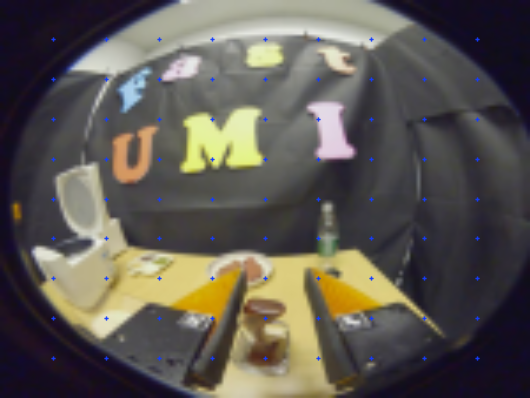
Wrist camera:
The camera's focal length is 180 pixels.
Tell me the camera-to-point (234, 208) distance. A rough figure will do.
70 cm
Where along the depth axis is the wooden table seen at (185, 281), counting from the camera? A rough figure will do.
44 cm
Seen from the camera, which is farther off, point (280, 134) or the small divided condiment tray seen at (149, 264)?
Point (280, 134)
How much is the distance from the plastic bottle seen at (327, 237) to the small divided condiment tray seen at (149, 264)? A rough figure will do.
61 cm
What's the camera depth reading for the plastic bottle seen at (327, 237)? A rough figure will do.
45 cm
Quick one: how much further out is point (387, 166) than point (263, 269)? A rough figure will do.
13 cm
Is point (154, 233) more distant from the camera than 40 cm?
Yes
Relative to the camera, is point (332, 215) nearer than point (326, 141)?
Yes
